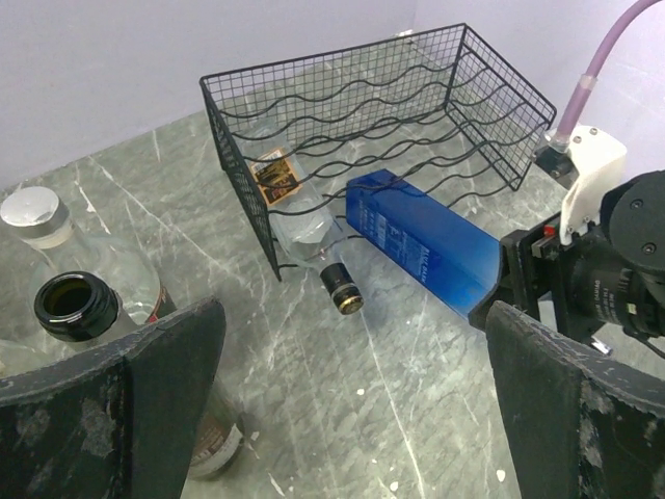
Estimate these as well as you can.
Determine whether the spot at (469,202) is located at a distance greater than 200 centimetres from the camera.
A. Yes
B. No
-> B
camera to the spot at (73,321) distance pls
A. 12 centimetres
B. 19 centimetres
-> B
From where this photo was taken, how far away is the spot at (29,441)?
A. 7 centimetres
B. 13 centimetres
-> A
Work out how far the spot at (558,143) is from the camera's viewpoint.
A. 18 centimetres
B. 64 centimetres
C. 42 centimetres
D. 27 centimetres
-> D
